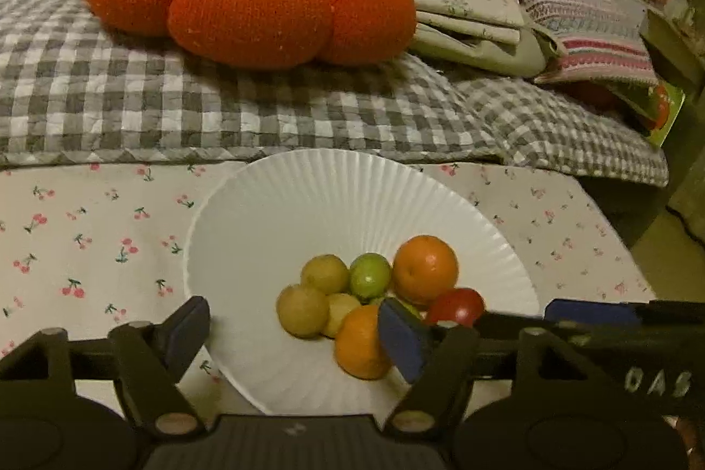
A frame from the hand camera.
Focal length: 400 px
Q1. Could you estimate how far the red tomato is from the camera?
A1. 20.1 centimetres

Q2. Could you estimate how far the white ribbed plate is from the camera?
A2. 28.4 centimetres

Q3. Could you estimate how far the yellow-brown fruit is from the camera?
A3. 19.8 centimetres

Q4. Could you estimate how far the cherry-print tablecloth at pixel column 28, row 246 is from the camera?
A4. 22.3 centimetres

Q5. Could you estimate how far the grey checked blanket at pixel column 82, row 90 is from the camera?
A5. 27.8 centimetres

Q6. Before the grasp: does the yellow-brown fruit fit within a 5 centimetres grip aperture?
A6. yes

